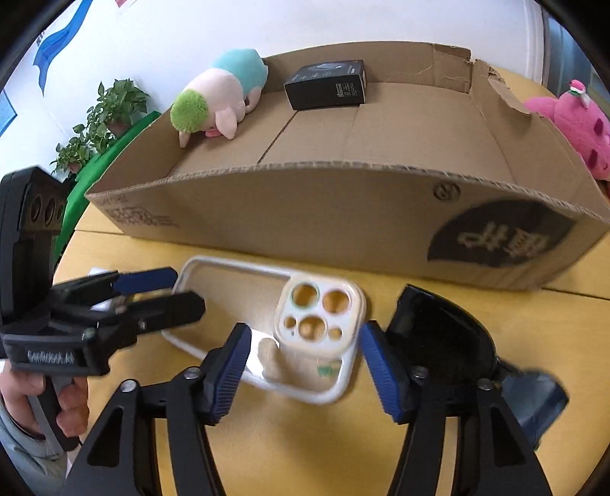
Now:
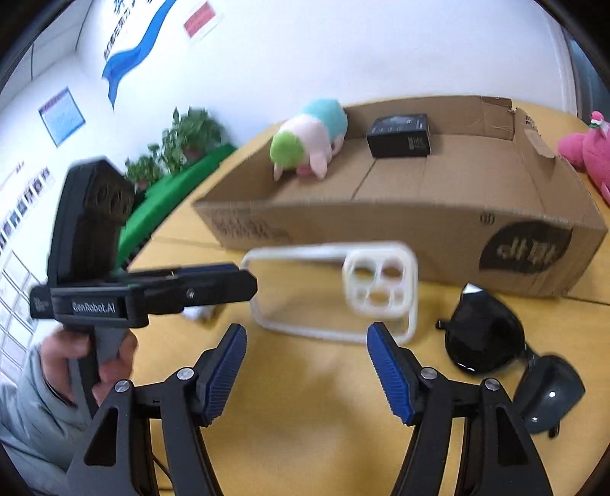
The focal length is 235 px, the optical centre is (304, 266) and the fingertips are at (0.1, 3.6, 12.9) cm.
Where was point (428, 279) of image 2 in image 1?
[354, 268]
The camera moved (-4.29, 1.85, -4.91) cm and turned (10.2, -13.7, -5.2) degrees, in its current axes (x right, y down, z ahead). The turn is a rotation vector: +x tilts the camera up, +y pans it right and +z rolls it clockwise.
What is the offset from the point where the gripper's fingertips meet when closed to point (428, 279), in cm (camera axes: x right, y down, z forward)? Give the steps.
Match in image 1: (354, 268)
Lens distortion: large, but it mostly cancels out here
Corrected for the turn = (354, 268) rotated by (-10.2, 13.7, 5.2) degrees = (416, 320)
Parallax in y = 320 - 279 = 41 px
Pixels from centre = 320 - 266 = 54 px
Depth = (focal length * move down - pixels from centre * move ahead) / parallax = (235 * 1.85 - 54 * (-4.91)) / 41 = (434.75 - (-265.14)) / 41 = 699.89 / 41 = 17.1 cm
Right of the camera ~ 10.0 cm
Down from the camera ~ 1.0 cm
Offset = (right, down, depth) - fingertips = (10.0, 1.0, 17.1) - (0.1, 3.6, 12.9) = (9.9, -2.6, 4.2) cm
If I closed now, would that point be between the fingertips? no
